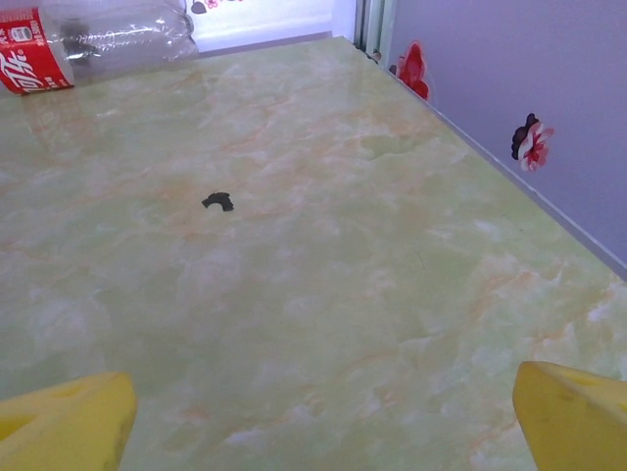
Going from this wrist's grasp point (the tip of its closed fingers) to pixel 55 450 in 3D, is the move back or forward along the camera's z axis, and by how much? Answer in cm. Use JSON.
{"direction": "back", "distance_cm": 2.5}

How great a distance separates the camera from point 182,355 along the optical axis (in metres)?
0.174

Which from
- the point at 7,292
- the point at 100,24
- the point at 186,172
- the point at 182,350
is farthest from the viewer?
the point at 100,24

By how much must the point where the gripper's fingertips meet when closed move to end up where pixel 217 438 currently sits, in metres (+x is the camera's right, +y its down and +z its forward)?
(-0.041, 0.044, 0.058)

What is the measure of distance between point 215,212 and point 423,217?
0.129 metres

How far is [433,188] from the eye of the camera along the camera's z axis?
0.252m

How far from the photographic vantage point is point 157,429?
0.153m

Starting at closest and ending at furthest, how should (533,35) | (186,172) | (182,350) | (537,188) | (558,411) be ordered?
(558,411) < (182,350) < (186,172) < (533,35) < (537,188)

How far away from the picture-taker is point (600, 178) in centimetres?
27.0

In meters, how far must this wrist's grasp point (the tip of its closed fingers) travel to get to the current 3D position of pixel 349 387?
0.078

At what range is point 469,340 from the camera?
17.9cm

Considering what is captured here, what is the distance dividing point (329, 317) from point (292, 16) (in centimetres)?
37.1

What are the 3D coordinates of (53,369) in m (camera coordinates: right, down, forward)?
(-0.118, 0.060, 0.170)

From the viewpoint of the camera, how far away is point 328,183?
256 mm

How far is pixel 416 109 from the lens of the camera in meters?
0.322

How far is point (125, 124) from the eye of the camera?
12.03 inches

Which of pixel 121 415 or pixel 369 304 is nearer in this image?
pixel 121 415

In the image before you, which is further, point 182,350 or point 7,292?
point 7,292

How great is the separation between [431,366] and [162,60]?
370mm

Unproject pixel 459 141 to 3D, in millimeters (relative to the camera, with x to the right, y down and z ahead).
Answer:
(109, -72, 289)

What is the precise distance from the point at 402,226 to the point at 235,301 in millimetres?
107

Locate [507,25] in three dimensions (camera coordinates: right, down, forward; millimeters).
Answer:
(155, -171, 306)

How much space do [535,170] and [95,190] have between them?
34.0 centimetres

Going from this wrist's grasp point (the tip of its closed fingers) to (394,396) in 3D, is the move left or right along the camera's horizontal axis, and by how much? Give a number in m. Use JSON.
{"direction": "right", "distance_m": 0.031}

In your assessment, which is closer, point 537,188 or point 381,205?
point 381,205

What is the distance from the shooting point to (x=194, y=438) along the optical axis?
15.1 cm

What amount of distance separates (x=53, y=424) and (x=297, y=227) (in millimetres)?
170
